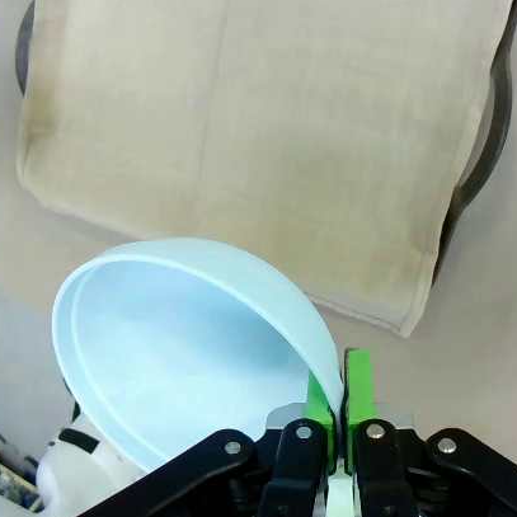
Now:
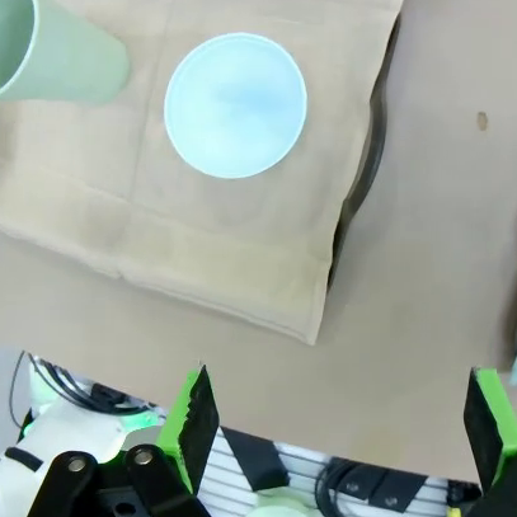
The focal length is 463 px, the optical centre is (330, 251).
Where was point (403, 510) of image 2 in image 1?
hidden
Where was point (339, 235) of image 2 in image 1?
[448, 226]
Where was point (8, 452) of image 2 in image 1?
[62, 435]
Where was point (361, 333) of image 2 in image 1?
[459, 328]
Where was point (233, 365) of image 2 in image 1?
hidden
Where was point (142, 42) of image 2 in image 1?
out of view
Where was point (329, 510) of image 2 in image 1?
hidden
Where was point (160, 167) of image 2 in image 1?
[233, 138]
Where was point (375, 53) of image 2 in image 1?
[496, 15]
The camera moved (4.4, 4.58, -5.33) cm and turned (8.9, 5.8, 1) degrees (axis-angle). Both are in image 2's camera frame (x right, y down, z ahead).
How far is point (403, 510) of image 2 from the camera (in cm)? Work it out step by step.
In image 1: hidden, so can't triangulate
Depth by eye ≈ 61.5 cm
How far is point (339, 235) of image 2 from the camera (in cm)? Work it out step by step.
In image 1: (448, 226)
Lens distortion: small
Without the rotation = (448, 226) rotated by (-8.9, -5.8, -1) degrees = (400, 296)
Disparity in x = 400 − 339 = 61 px
Pixels from centre = 400 − 330 = 70 px
Depth = (focal length × move right − pixels from centre × move ahead) / disparity = (463 × 4.4 − 70 × (-5.33)) / 61 = (2037.2 − (-373.1)) / 61 = 2410.3 / 61 = 39.5 cm
